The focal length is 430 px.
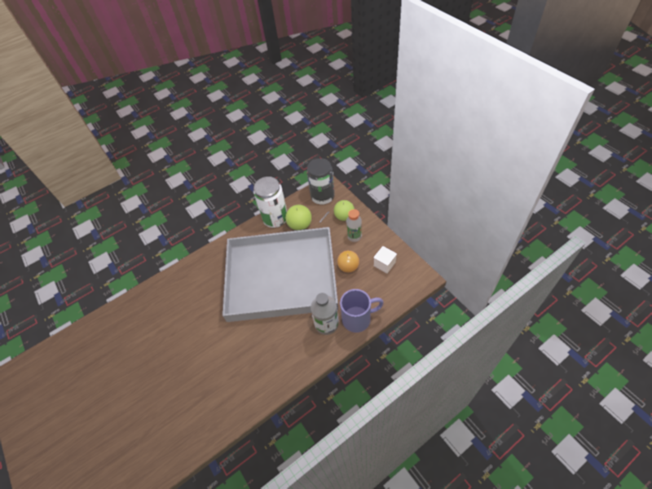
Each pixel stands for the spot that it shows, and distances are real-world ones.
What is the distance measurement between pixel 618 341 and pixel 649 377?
0.500ft

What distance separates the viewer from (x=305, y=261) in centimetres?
126.2

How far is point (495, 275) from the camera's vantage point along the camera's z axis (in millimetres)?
1512

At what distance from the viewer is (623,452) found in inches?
57.41

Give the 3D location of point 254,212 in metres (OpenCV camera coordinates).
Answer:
(-0.364, -0.164, 2.196)

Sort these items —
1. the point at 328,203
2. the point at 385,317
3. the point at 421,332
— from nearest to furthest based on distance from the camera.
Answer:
the point at 385,317
the point at 328,203
the point at 421,332

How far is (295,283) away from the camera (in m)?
1.22

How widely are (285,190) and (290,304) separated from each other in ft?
3.86

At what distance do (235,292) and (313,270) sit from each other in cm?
22.9

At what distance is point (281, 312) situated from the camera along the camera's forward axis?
1153mm

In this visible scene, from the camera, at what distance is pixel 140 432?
102.5 centimetres

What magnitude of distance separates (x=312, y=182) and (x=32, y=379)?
3.030ft

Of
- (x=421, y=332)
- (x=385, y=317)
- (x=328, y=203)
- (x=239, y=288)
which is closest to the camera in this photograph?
(x=385, y=317)

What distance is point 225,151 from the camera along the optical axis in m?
2.47

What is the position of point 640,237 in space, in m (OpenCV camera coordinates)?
(1.416, -0.031, 1.932)

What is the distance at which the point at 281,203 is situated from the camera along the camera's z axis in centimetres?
127.8

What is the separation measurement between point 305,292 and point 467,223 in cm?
64.8

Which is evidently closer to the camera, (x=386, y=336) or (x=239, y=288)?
(x=239, y=288)

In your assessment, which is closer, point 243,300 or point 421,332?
point 243,300

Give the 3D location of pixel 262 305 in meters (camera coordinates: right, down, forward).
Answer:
(-0.175, 0.168, 1.190)

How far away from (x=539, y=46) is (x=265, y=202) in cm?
150.8

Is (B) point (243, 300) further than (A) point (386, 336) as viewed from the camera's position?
No

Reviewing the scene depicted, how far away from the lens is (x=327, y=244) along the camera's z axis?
4.230 feet
